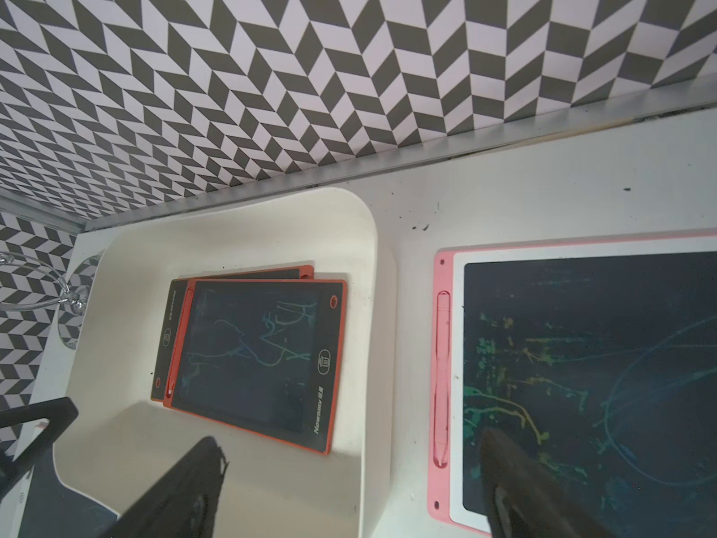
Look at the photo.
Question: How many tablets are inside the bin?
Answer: Two tablets

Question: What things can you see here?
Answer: I can see drawing tablets, a cream-coloured bin, a white surface, a patterned wall and parts of a dark gripper.

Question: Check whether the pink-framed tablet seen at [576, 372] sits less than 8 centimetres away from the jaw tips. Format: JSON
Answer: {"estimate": false}

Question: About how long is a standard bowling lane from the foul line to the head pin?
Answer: About 18 metres (60 feet)

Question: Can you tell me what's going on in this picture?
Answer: A dark gripper is held above a white surface where a cream bin holds red-edged writing tablets and a larger pink-framed one lies beside it.

